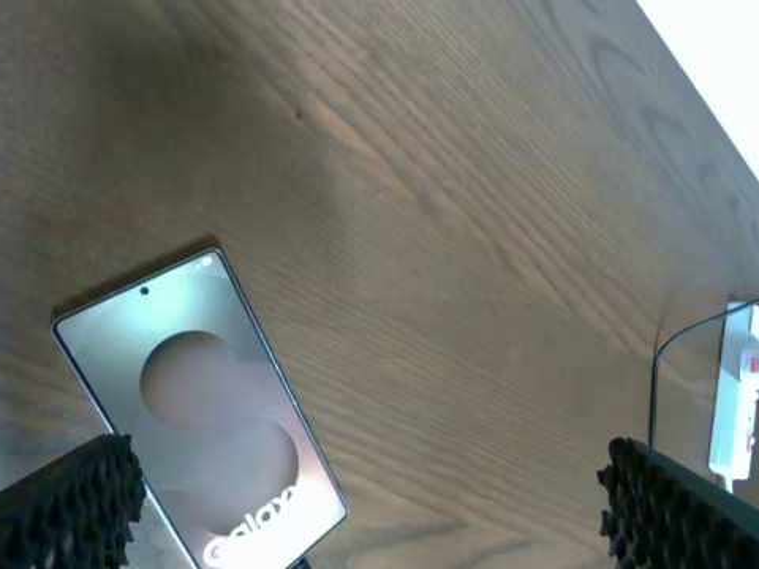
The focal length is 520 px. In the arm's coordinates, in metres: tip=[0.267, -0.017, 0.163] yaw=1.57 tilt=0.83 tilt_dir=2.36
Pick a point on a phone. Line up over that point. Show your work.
Phone: pixel (163, 345)
Where the gripper would land: (150, 388)
Error right in the image ≈ 0.004 m
Error up in the image ≈ 0.019 m
Image right, in the arm's axes = (cos(yaw), sin(yaw)) = (cos(1.57), sin(1.57)) = (0.001, 1.000)
Image up, in the arm's axes = (-sin(yaw), cos(yaw)) = (-1.000, 0.001)
Move = error right * image right + error up * image up = 0.004 * (0.001, 1.000) + 0.019 * (-1.000, 0.001) = (-0.019, 0.004) m
Goal = tip + move = (0.267, -0.017) + (-0.019, 0.004) = (0.248, -0.013) m
Length of the move = sqrt((-0.019)^2 + 0.004^2) = 0.019 m
Lined up before the move (within 0.02 m)? 0.019 < 0.02, so yes
